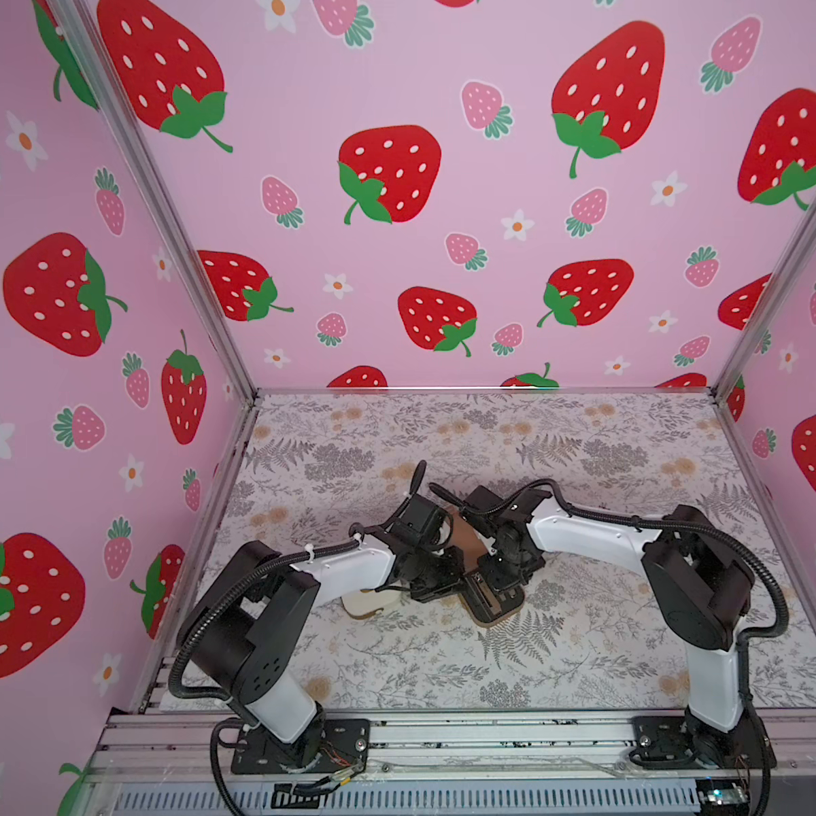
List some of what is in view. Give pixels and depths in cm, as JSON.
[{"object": "cream nail clipper case", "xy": [362, 603], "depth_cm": 87.4}, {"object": "aluminium base rail", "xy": [137, 751], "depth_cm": 76.1}]
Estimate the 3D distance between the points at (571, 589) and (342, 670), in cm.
42.4
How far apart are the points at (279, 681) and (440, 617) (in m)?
0.381
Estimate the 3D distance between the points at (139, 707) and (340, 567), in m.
0.573
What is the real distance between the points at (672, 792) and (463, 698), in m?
0.325
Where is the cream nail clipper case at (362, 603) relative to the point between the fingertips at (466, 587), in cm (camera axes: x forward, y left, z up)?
-2.4, 18.5, -2.0
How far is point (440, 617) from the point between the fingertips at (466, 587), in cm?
7.0
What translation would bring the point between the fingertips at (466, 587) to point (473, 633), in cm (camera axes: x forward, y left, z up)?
-3.7, -1.1, -6.8
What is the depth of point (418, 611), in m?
0.886
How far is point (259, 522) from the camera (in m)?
1.001
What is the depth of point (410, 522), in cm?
74.8
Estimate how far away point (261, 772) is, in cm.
72.8
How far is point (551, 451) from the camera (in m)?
1.120
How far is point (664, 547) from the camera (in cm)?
54.9
